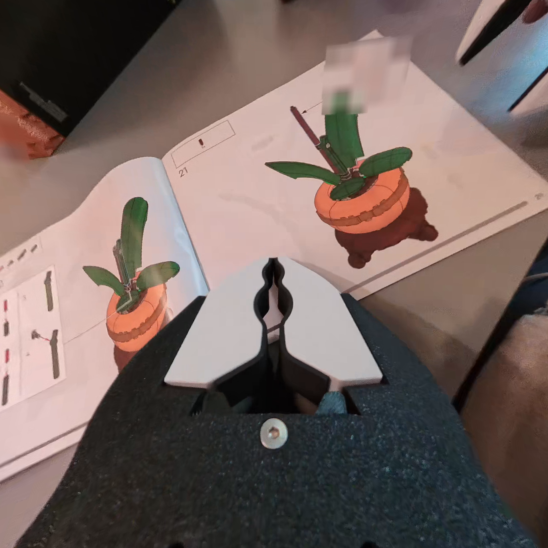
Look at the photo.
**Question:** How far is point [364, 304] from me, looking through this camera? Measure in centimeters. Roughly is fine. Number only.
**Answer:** 13

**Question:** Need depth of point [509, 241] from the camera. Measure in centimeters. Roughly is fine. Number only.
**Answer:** 12

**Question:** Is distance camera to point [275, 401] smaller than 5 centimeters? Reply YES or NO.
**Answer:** NO

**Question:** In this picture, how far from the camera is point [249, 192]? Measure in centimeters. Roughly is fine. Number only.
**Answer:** 17

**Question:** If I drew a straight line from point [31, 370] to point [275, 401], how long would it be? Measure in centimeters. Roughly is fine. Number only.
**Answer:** 19

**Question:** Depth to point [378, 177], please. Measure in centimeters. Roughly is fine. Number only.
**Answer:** 15

